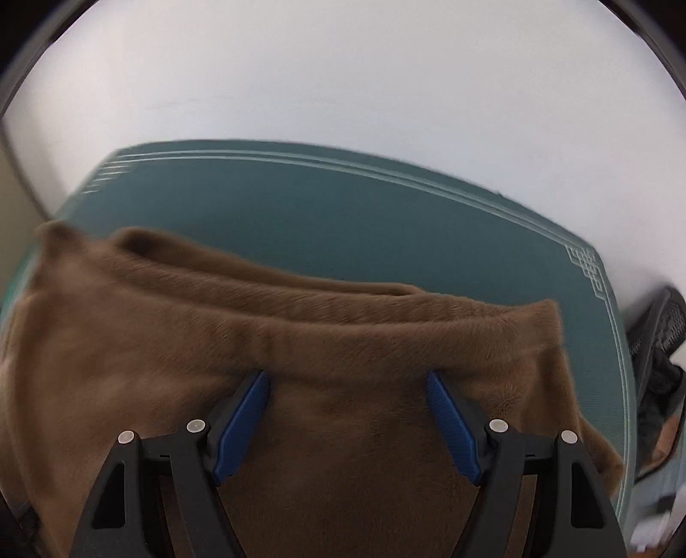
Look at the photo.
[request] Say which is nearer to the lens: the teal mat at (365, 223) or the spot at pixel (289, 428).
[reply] The spot at pixel (289, 428).
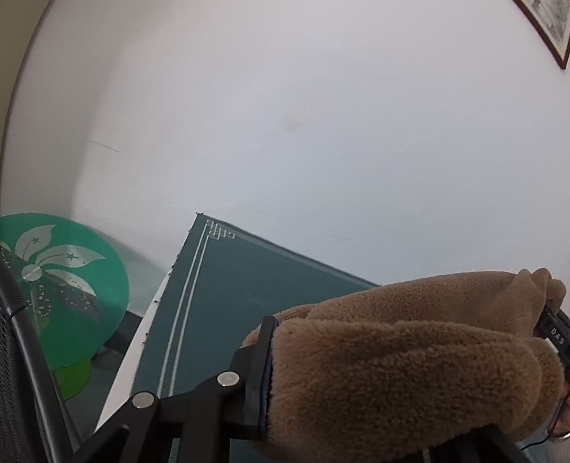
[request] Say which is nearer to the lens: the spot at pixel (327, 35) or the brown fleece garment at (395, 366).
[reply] The brown fleece garment at (395, 366).
